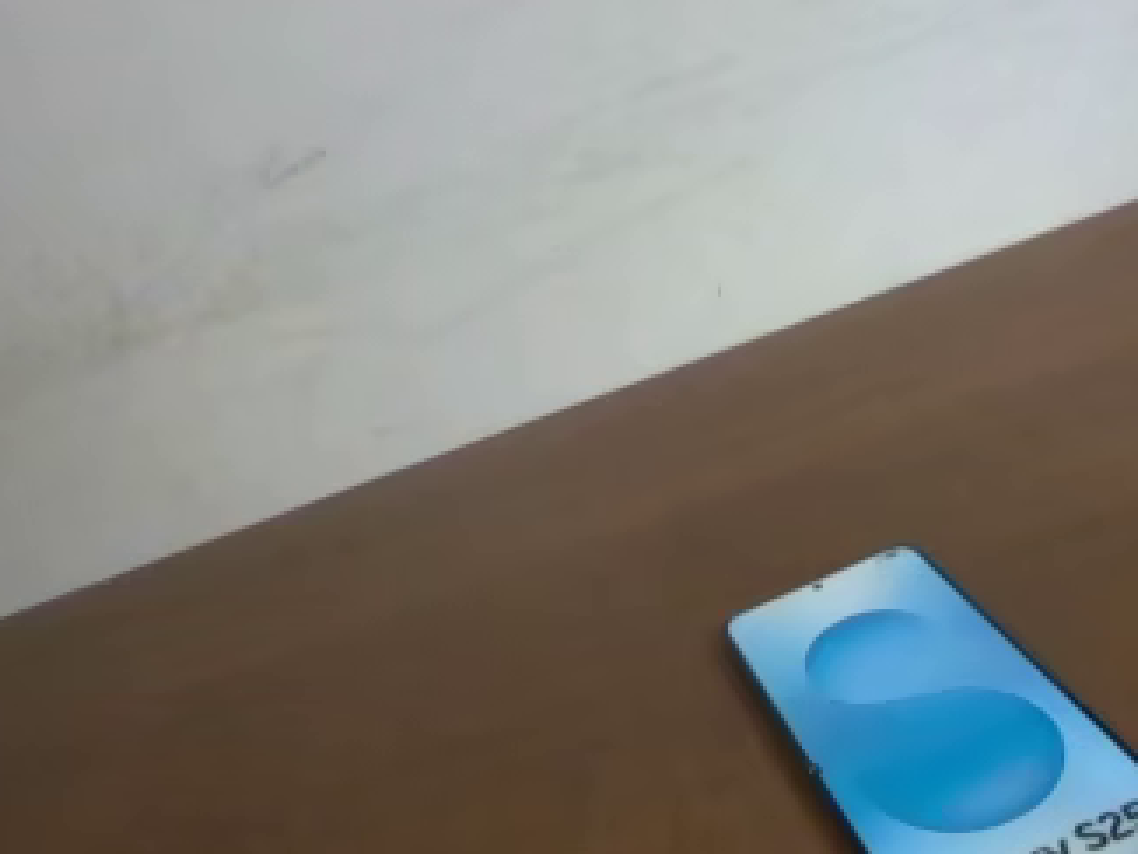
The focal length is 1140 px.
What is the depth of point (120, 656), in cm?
56.1
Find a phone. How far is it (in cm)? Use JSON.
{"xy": [996, 799], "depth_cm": 30.0}
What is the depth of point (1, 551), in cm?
63.9
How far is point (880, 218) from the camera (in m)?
0.605
